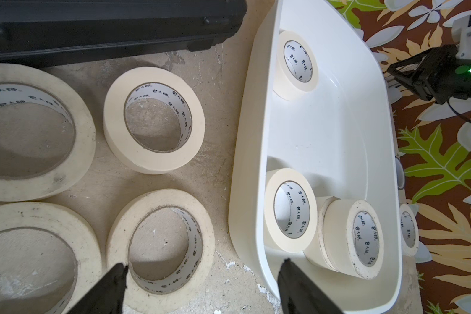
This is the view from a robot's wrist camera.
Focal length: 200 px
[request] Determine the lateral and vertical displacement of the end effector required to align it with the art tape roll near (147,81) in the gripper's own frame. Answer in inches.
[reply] 2.7 left, 2.4 up
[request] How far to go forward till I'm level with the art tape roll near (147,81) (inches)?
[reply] 7.1
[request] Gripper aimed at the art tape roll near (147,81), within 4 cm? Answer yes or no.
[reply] No
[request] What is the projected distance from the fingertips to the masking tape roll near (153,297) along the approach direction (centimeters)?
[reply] 5.4
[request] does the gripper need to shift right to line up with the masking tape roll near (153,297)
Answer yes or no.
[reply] No
